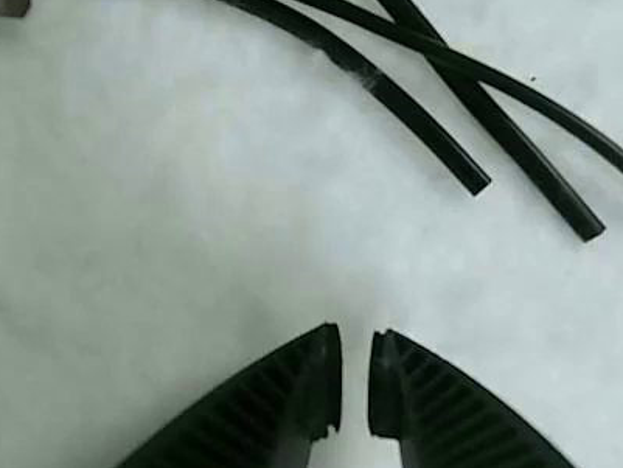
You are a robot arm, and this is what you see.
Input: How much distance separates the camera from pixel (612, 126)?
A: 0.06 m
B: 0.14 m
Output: B
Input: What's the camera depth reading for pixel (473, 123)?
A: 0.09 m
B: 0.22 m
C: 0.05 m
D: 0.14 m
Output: D
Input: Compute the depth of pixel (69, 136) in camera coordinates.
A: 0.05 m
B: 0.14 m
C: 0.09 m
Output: B
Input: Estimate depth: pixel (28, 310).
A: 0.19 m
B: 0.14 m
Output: B
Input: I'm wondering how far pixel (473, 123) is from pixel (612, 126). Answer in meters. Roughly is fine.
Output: 0.03 m
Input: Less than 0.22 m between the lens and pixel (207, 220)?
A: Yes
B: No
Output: A
